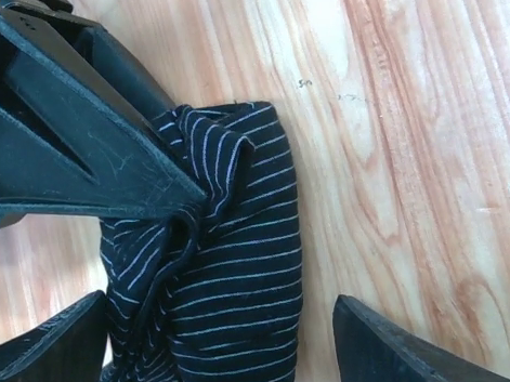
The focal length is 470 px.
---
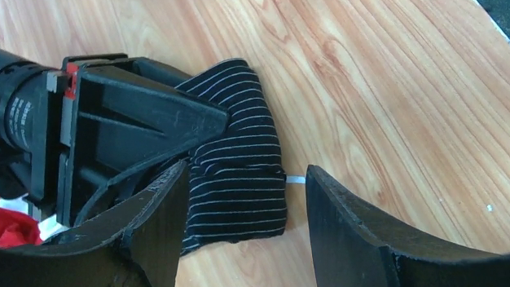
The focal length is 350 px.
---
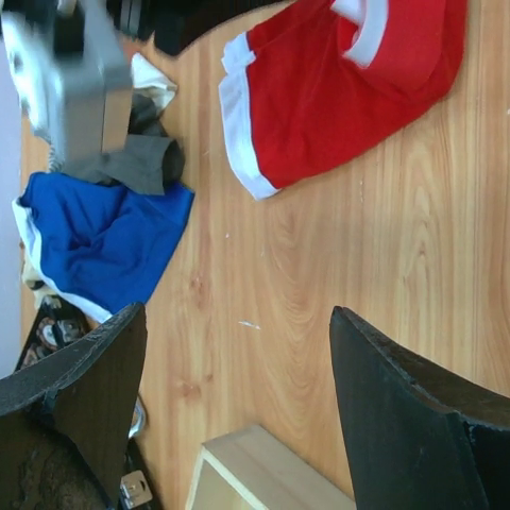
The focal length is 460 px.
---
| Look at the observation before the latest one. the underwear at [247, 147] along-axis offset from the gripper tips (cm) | 3 |
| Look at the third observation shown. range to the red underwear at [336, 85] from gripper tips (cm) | 18 |
